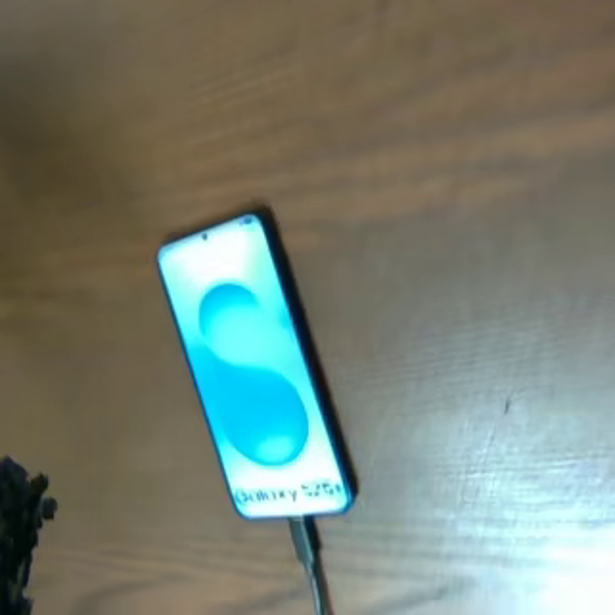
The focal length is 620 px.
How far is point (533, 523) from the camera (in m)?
0.279
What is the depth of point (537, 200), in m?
0.260
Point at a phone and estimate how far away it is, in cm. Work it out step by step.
Position in the image: (242, 326)
Endpoints: (211, 227), (300, 515)
Apparent size = sqrt((300 - 211)**2 + (515 - 227)**2) = 301 px
Actual size ~ 15.8 cm
Depth = focal length * actual size / apparent size = 620 * 15.8 / 301 = 32.5 cm
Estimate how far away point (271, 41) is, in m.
0.304
